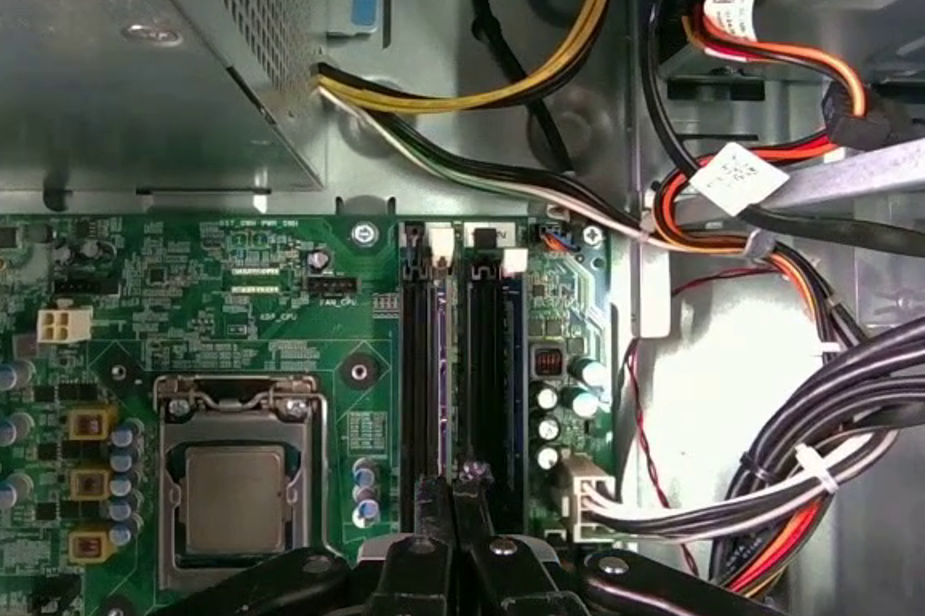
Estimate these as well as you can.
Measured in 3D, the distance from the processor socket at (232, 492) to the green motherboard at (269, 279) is 7 centimetres.
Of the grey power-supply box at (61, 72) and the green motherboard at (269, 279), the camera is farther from the green motherboard.
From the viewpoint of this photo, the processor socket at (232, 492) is 19 centimetres away.
